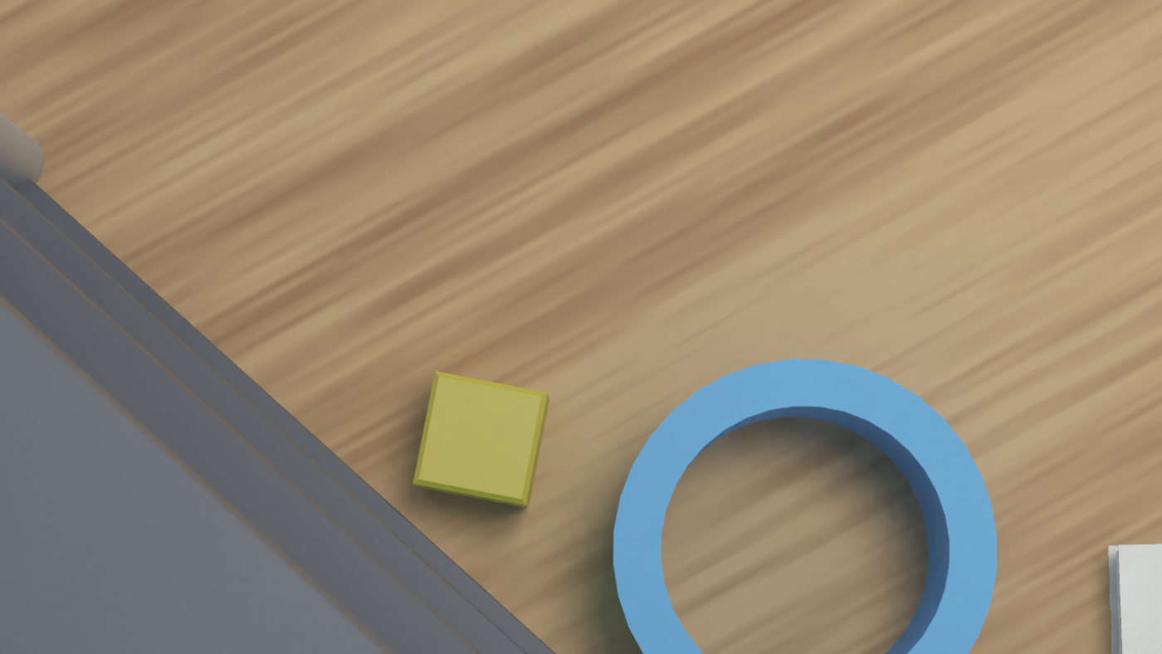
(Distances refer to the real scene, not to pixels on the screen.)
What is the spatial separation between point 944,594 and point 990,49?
0.534ft

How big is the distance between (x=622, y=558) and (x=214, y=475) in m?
0.27

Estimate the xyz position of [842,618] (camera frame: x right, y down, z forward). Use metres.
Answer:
(0.073, 0.081, 0.783)

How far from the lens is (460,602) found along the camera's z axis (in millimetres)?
624

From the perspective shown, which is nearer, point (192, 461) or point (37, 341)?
point (37, 341)

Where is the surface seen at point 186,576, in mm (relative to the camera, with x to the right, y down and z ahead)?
(-46, 29, 326)

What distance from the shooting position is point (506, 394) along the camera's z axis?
759mm

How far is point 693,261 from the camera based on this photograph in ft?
2.60

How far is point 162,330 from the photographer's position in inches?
24.79

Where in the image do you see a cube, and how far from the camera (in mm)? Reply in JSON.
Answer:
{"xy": [481, 439], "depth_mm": 757}

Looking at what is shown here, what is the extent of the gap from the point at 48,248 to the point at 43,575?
314 mm

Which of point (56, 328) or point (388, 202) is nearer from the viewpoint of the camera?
point (56, 328)

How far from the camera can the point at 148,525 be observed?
12.86 inches

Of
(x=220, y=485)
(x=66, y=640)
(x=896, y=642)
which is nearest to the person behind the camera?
(x=66, y=640)

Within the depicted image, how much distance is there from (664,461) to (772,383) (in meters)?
0.04

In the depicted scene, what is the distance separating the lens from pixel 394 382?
2.593ft

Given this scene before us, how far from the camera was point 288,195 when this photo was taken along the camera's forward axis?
795 millimetres

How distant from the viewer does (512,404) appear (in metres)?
0.76
